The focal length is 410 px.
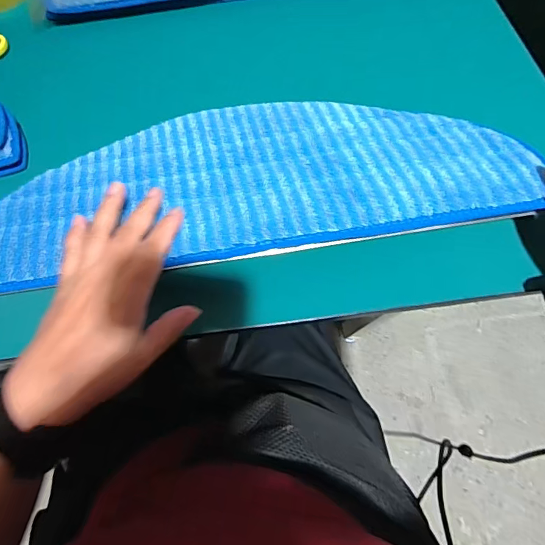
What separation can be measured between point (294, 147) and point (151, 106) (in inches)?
14.03

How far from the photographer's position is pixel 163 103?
2.061 feet

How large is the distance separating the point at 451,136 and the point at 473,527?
912 millimetres

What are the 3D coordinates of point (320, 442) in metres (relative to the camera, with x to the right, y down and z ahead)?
(0.036, 0.141, 0.405)

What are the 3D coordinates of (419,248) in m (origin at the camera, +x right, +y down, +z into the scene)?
(0.141, -0.030, 0.439)

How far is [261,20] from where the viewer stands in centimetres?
61.9

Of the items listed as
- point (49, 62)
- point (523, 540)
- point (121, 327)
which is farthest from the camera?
point (523, 540)

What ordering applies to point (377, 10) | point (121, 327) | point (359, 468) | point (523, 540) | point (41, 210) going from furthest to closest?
1. point (523, 540)
2. point (377, 10)
3. point (359, 468)
4. point (41, 210)
5. point (121, 327)

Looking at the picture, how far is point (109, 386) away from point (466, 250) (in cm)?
34.1

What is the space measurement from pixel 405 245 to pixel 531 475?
0.857m

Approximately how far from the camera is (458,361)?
114.5 centimetres

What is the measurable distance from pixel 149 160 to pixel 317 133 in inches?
6.38

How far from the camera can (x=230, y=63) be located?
64.0 centimetres

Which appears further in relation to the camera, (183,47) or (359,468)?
(183,47)

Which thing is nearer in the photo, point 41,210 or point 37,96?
point 41,210

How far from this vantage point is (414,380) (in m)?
1.088

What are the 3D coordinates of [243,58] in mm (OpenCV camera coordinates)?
(-49, -361, 641)

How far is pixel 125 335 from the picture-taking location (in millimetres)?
268

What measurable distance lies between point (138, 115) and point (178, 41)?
0.134 metres

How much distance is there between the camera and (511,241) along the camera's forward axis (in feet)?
1.338

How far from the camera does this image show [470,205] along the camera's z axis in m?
0.360

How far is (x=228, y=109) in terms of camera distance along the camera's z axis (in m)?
0.401

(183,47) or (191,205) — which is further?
(183,47)
